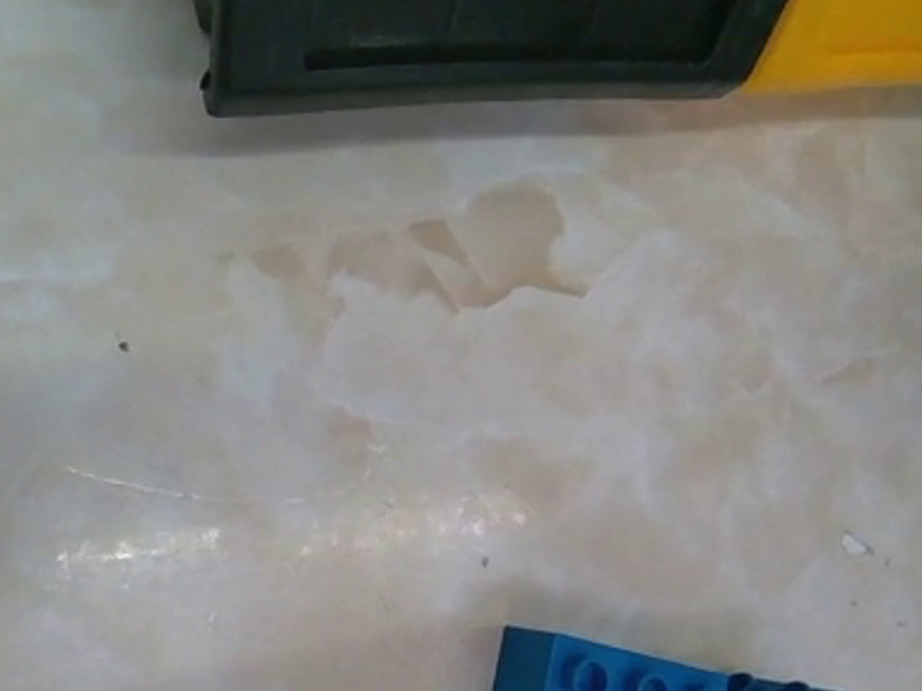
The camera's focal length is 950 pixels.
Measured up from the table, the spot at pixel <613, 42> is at 35 mm.
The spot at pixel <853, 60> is 35 mm above the table.
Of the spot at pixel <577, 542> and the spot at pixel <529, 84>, the spot at pixel <577, 542> is lower.
